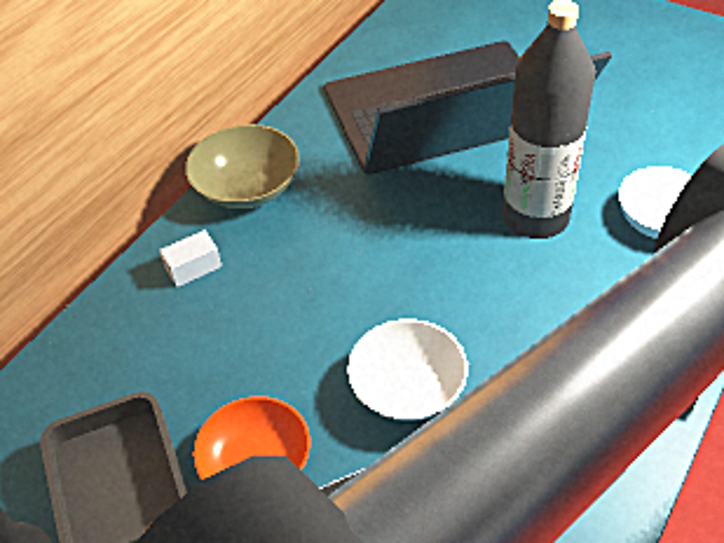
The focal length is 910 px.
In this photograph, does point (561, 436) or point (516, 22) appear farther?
point (516, 22)

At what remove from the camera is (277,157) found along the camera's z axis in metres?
1.25

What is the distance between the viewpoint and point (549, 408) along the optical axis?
40.5cm

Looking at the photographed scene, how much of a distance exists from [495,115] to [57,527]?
71.0cm

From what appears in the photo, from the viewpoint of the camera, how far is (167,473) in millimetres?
961

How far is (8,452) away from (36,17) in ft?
1.52

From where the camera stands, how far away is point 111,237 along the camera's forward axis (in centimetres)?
119.9

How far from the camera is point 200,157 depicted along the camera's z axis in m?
1.23

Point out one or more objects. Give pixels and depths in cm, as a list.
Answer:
- bowl (408, 370): 102.8 cm
- bottle (547, 127): 101.3 cm
- box (190, 258): 111.1 cm

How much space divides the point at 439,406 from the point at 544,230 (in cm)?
29.2

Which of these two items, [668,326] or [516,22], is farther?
[516,22]

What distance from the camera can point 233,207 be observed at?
3.848 ft

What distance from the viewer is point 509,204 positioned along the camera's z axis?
114.0cm

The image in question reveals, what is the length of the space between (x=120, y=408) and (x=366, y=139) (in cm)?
51.1

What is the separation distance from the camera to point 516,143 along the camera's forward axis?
3.480 ft

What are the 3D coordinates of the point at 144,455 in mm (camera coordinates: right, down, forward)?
(-231, 195, 977)

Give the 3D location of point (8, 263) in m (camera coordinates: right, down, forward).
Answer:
(-0.406, -0.010, 1.057)
